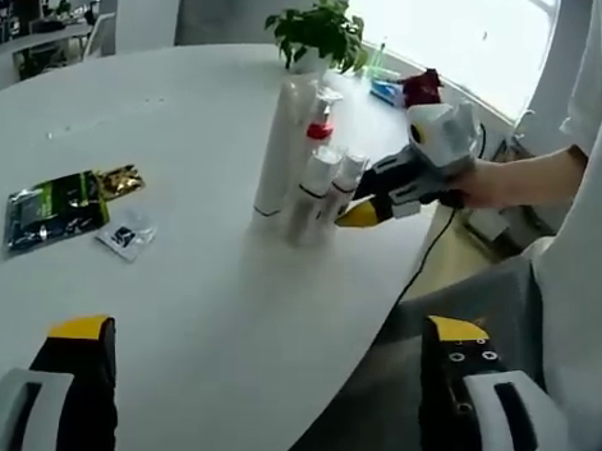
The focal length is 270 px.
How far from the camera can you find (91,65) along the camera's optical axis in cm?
60.3

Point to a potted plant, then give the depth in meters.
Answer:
(320, 28), 0.747 meters

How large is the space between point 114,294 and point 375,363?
0.276 metres

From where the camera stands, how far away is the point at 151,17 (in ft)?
5.939

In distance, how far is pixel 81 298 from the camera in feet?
0.635

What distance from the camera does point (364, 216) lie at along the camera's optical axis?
30.0cm

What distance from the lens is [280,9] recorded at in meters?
2.076

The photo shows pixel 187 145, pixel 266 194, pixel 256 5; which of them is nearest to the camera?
pixel 266 194

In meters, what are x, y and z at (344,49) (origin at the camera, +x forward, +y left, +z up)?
(0.767, -0.165, 0.586)

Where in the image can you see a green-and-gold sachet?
(64,210)

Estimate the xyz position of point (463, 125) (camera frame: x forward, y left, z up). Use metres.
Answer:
(0.221, -0.165, 0.093)

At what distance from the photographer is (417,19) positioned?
5.281 feet

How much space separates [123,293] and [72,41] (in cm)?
440.7

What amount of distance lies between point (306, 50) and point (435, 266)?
1.404m

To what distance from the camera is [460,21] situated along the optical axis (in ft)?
4.648

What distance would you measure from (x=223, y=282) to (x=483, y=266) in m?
2.060

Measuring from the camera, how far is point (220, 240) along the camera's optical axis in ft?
0.986

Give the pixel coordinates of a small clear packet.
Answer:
(128,239)

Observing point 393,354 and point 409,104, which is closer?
point 393,354

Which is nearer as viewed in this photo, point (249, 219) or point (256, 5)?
point (249, 219)
